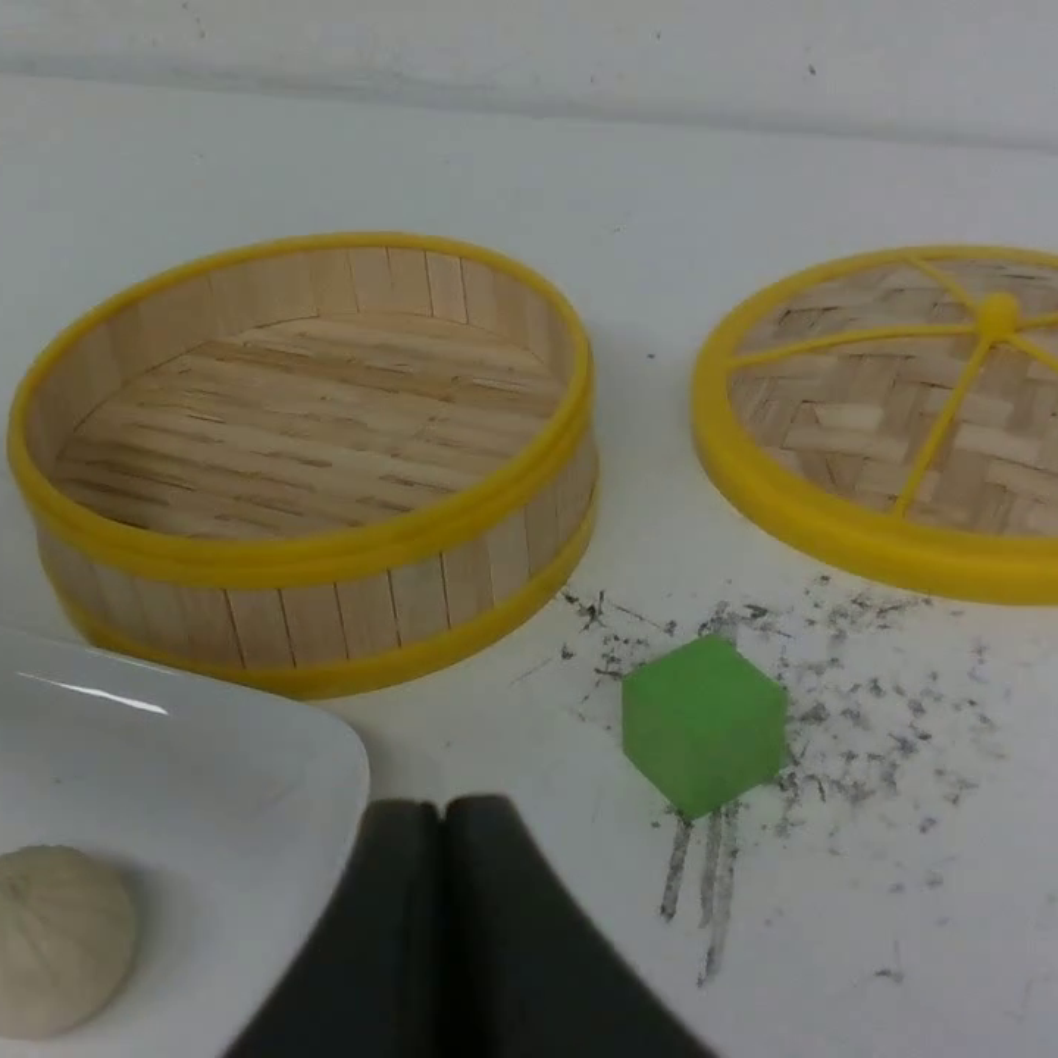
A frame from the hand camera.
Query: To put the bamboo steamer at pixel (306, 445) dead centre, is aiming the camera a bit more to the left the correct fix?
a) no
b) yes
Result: b
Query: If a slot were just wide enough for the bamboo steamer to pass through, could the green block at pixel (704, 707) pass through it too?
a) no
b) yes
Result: b
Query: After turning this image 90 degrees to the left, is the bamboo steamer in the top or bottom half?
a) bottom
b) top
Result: a
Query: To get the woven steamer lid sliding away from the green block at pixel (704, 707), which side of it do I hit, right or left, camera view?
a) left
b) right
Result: a
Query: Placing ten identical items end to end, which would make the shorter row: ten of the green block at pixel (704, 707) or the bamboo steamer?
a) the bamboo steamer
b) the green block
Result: b
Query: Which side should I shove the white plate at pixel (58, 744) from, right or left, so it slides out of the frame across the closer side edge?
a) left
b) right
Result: b
